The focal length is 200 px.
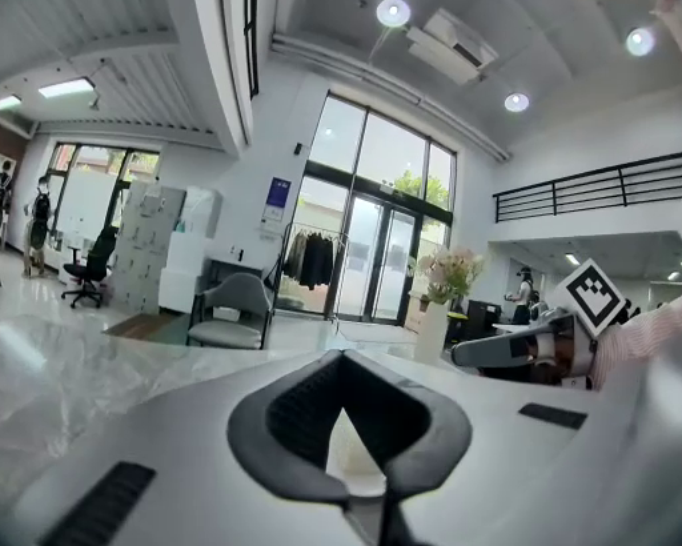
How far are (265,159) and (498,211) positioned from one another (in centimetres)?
559.7

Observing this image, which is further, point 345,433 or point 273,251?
point 273,251

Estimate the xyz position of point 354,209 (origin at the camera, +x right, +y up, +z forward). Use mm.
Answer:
(263, 1183, 3643)

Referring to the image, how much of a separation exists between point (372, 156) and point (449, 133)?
219.5 cm

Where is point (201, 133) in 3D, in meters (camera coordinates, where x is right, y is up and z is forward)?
(-2.222, 2.164, 2.373)

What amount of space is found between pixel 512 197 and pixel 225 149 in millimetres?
6334

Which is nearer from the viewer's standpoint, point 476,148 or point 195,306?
point 195,306

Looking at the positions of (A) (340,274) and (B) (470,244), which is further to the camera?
(B) (470,244)

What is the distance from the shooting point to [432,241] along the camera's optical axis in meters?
4.23

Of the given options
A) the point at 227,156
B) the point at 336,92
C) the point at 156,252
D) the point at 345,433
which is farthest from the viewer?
the point at 336,92

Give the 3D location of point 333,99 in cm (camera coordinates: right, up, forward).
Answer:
(-14.6, 353.8, 326.4)

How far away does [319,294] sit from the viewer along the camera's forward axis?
3.56m

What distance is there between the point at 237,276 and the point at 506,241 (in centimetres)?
570.0

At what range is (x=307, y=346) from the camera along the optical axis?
91.79 inches

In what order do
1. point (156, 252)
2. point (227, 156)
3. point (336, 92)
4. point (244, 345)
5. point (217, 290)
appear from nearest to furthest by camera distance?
point (244, 345)
point (217, 290)
point (156, 252)
point (227, 156)
point (336, 92)

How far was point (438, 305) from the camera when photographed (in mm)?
518

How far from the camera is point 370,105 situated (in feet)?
11.26

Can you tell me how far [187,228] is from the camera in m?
2.29

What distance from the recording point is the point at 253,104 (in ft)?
8.60

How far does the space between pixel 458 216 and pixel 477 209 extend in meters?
0.70

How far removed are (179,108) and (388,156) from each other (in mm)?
3801

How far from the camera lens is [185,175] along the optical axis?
245.3 cm

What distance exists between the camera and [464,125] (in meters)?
3.54
